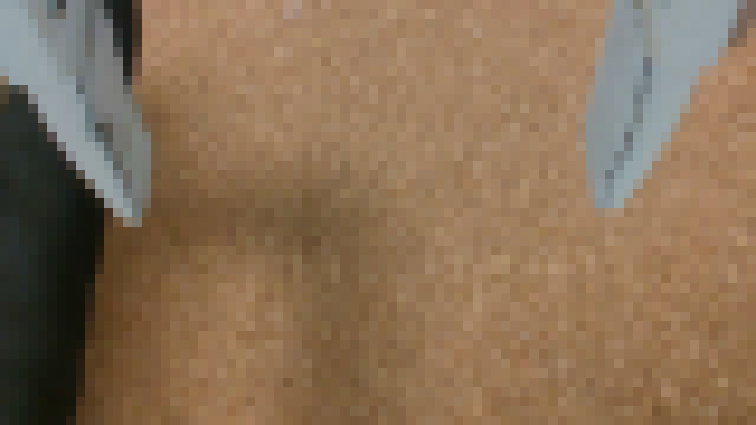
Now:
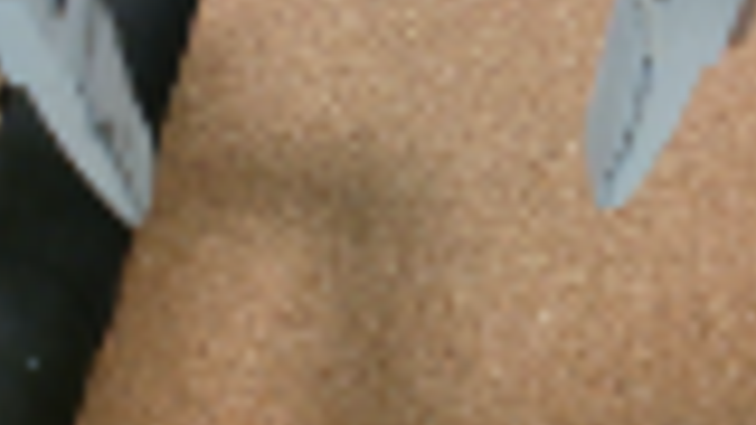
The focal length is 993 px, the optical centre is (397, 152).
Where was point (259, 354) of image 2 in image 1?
[230, 369]
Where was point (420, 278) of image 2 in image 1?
[365, 285]
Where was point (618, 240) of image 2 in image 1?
[535, 230]
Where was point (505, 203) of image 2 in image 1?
[434, 207]
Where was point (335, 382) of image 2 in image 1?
[298, 386]
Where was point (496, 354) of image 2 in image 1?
[436, 344]
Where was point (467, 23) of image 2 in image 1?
[388, 44]
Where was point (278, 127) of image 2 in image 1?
[225, 161]
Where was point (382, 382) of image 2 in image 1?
[339, 381]
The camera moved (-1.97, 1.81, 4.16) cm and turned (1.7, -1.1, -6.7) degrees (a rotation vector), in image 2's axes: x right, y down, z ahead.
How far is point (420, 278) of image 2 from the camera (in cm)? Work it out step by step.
Match in image 1: (365, 285)
Lens distortion: small
Without the rotation = (365, 285) rotated by (-1.7, 1.1, 6.7) degrees = (367, 311)
Shift in x = 367 − 420 = -53 px
Pixels from centre = 367 − 397 = -30 px
Depth = (focal length × move right − pixels from centre × move ahead) / shift = (993 × (-1.97) − (-30) × 4.16) / (-53) = (-1956.21 − (-124.8)) / (-53) = -1831.41 / (-53) = 34.6 cm
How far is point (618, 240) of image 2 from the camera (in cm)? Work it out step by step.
Match in image 1: (535, 230)
Lens distortion: small
Without the rotation = (535, 230) rotated by (-1.7, 1.1, 6.7) degrees = (543, 277)
Shift in x = 543 − 618 = -75 px
Pixels from centre = 543 − 397 = 146 px
Depth = (focal length × move right − pixels from centre × move ahead) / shift = (993 × (-1.97) − 146 × 4.16) / (-75) = (-1956.21 − 607.36) / (-75) = -2563.57 / (-75) = 34.2 cm
